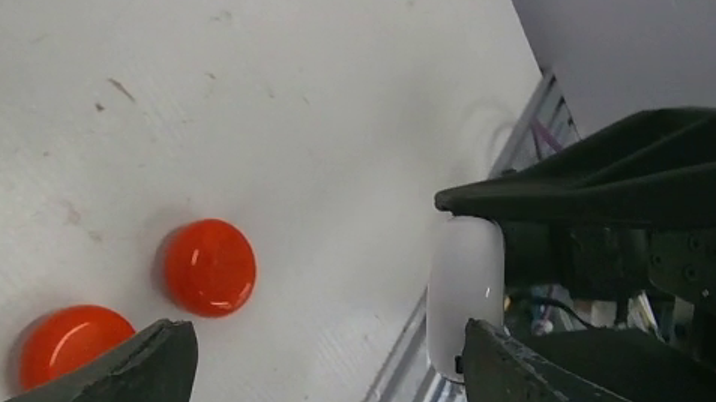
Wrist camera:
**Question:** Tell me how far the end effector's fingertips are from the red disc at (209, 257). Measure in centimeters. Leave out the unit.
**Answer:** 14.5

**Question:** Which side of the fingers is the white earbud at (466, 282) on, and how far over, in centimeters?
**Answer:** right by 3.8

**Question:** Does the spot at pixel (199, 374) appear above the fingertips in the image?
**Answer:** no

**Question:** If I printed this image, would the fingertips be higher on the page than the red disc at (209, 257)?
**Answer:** no

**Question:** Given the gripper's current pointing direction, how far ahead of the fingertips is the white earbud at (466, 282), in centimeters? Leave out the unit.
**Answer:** 1.5

